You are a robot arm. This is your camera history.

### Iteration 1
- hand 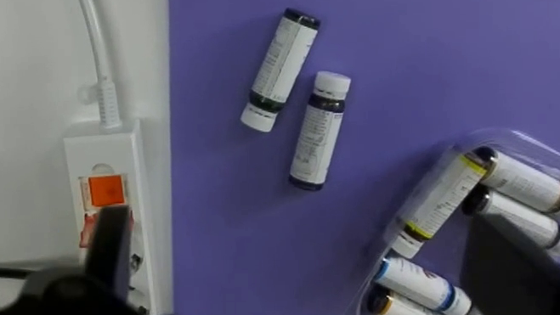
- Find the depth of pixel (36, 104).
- Approx. 408 millimetres.

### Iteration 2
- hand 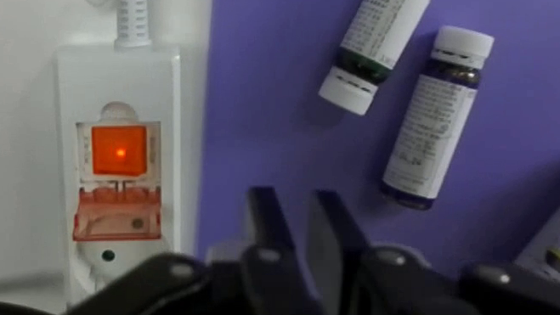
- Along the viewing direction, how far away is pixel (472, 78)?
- Approx. 274 millimetres.
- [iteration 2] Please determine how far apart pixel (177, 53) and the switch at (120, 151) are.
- Approx. 51 millimetres.
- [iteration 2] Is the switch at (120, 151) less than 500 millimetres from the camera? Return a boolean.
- True
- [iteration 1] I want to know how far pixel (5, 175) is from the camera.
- Approx. 421 millimetres.
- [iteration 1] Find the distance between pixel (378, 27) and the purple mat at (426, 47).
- Approx. 35 millimetres.
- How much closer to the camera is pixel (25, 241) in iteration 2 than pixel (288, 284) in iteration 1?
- 196 millimetres.
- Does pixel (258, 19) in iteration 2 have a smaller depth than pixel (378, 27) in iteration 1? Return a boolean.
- True
